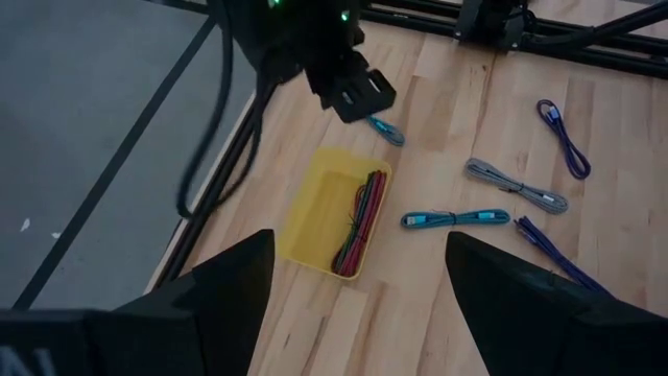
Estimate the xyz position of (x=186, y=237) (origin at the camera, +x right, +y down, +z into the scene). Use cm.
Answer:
(-24.5, 7.6, 54.9)

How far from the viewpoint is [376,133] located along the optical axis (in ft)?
2.02

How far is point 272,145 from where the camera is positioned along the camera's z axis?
0.62 meters

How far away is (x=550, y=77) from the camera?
0.64 metres

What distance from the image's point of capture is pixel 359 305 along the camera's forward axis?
503 mm

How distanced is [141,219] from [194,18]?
4.209 feet

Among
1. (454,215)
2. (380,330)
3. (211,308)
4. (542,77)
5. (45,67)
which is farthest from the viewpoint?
(45,67)

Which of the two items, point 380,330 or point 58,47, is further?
point 58,47

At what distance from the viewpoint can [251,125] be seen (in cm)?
63.4

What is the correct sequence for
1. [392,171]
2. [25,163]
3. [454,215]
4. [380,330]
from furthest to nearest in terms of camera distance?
[25,163]
[392,171]
[454,215]
[380,330]

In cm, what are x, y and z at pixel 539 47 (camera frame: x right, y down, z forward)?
(39.8, -28.1, 65.6)

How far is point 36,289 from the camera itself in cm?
144.1

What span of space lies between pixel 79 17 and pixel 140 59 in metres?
0.61

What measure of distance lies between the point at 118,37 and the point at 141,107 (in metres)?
0.60

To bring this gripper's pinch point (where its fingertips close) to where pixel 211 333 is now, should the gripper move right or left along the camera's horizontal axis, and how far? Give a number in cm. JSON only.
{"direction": "left", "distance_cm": 3.3}

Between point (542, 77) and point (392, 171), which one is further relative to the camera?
point (542, 77)

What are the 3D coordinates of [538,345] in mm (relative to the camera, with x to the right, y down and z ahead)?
(40, 31, 67)

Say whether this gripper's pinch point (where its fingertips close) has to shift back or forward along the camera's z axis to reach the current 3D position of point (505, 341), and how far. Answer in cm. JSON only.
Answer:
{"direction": "back", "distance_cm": 3.2}

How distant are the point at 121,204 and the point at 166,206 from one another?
225mm

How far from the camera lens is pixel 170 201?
1.57 meters

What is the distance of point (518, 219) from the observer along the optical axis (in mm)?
538

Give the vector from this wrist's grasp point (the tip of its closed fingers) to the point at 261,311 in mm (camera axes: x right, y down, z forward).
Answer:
(-31, 15, -15)

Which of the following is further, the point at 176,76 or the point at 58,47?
the point at 58,47

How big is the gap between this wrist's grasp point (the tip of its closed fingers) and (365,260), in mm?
429

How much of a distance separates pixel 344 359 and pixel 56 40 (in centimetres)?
260.0

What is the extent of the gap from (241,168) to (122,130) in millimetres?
1506

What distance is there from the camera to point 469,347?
1.551 feet
